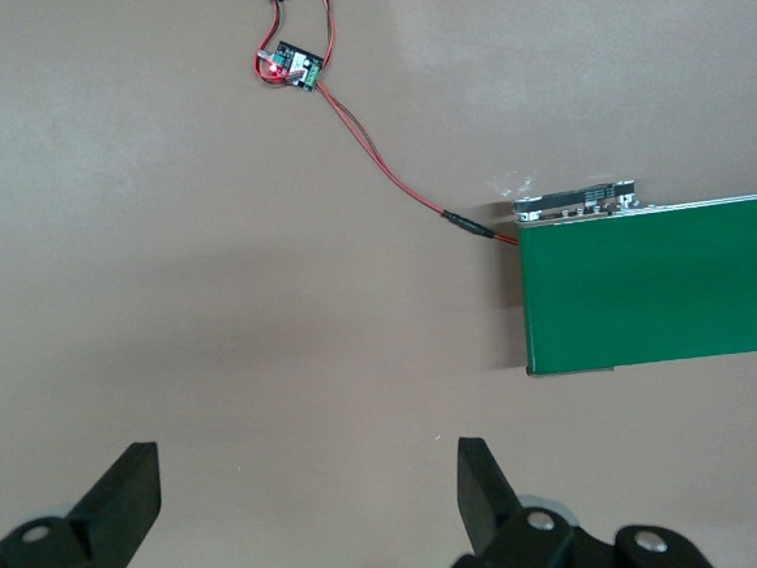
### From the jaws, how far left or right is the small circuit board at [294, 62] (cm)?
4.1 left

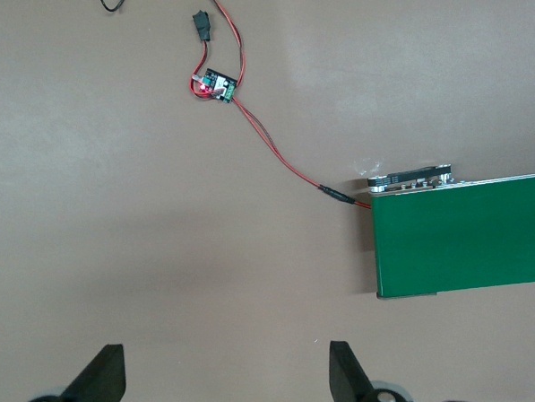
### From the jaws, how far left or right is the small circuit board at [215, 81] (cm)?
4.3 left

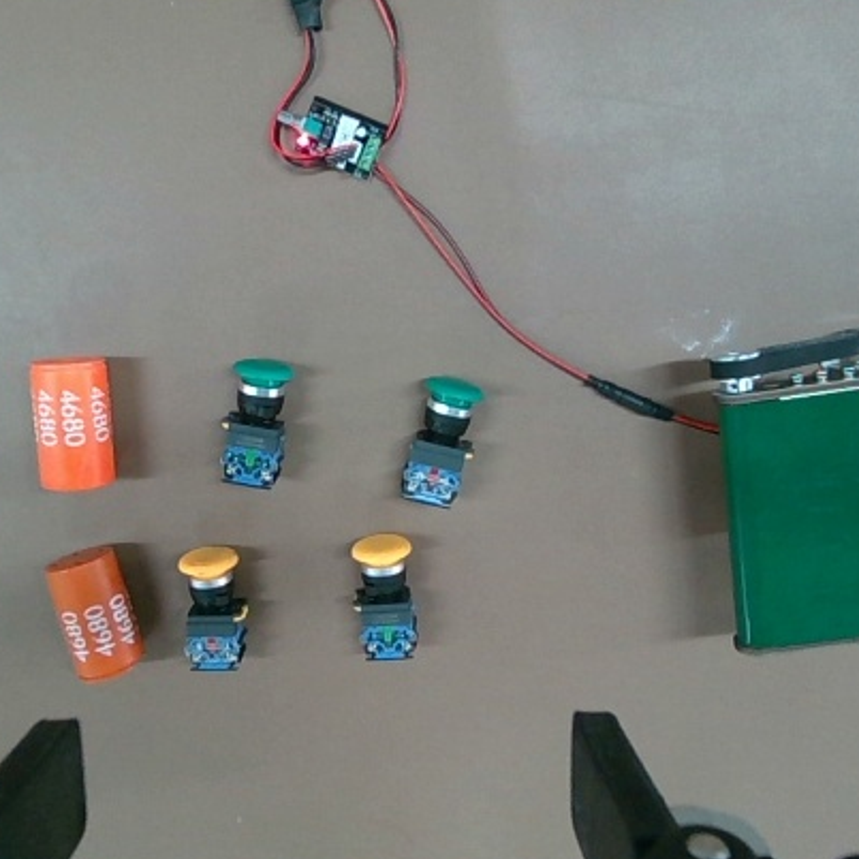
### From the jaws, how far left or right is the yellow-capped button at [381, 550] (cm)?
0.7 right

